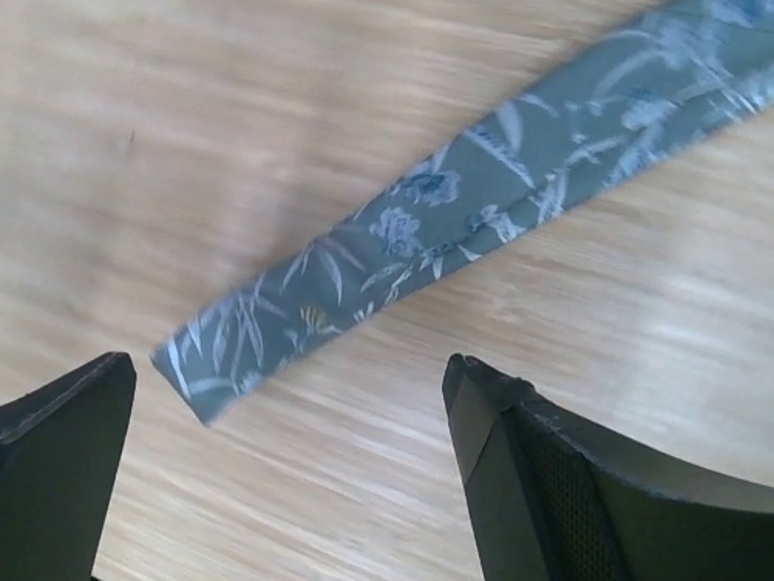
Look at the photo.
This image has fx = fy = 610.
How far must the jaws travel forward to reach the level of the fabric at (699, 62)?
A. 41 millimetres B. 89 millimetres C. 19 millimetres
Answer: B.
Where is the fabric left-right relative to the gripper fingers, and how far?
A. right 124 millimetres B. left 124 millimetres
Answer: A.
